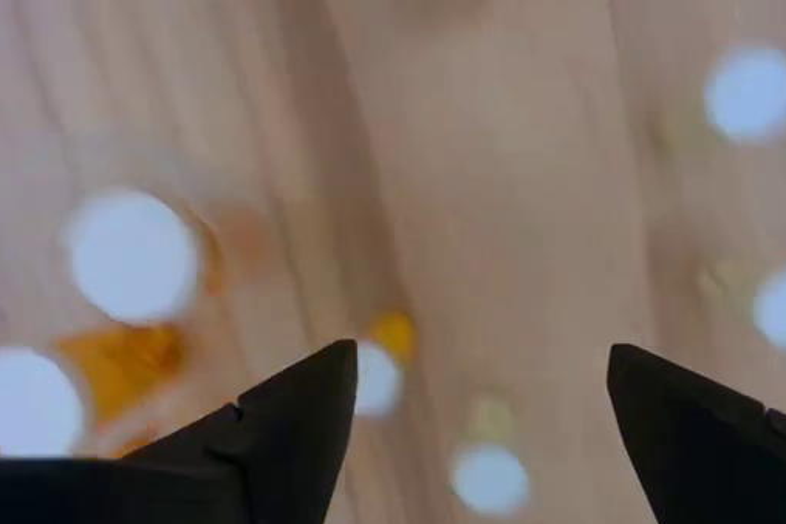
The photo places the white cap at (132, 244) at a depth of 16.1 centimetres.
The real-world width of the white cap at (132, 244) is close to 4.4 centimetres.
